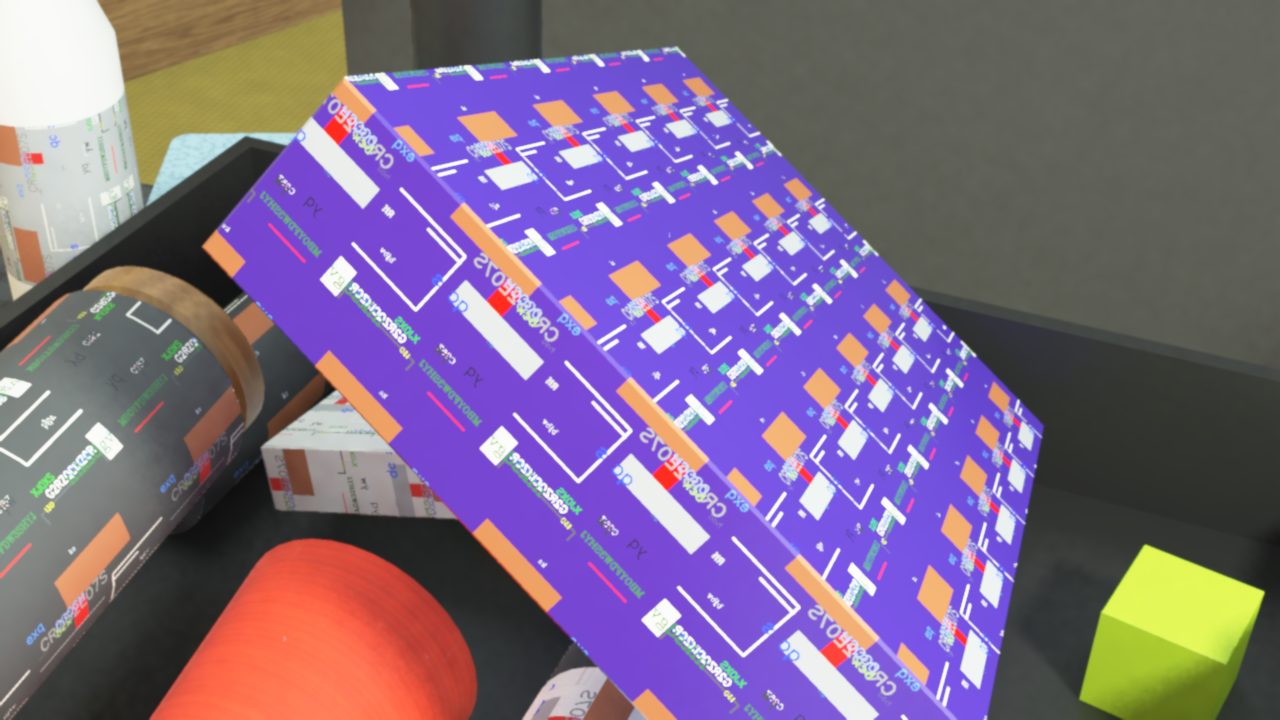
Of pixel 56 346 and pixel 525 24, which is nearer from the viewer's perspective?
pixel 56 346

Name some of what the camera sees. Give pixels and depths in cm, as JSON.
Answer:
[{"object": "box", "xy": [654, 383], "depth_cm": 35.8}]

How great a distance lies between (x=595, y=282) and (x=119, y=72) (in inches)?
14.17

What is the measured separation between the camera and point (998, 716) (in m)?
0.541

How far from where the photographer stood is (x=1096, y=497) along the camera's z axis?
0.637m

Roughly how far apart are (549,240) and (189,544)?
0.288 meters

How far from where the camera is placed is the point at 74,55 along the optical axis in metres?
0.629

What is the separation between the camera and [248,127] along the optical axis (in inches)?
118.02

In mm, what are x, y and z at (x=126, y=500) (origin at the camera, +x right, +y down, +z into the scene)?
(-154, 42, 485)

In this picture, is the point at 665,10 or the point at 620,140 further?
the point at 665,10

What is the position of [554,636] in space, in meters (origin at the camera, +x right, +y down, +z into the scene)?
(-0.030, 0.097, 0.567)

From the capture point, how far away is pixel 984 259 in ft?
3.599

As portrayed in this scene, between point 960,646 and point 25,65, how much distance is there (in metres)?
0.434

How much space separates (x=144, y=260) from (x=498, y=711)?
0.829ft

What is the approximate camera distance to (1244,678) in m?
0.559

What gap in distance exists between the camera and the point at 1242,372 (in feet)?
1.922

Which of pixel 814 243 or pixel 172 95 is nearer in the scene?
pixel 814 243

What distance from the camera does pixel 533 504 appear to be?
14.27 inches
